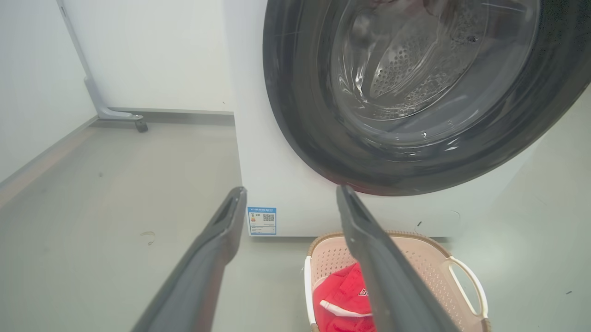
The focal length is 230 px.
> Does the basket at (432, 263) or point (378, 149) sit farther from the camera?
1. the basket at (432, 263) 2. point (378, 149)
1. the basket at (432, 263)
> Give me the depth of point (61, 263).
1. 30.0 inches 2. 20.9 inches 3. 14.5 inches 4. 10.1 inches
2. 20.9 inches
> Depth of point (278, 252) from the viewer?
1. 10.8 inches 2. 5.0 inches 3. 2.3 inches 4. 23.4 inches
4. 23.4 inches
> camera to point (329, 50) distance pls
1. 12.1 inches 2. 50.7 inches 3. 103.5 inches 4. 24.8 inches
1. 12.1 inches
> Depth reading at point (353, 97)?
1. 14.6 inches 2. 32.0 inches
1. 14.6 inches
